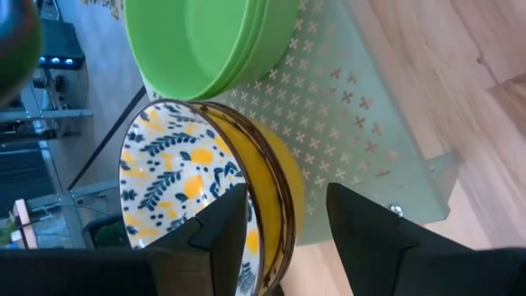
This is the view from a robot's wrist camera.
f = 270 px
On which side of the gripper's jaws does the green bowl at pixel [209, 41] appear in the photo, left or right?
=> left
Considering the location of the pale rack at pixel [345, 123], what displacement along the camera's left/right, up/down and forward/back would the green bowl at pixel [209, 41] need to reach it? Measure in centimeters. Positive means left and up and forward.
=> [-8.9, -6.5, -3.9]
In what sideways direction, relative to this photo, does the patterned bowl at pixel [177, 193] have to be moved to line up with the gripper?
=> right
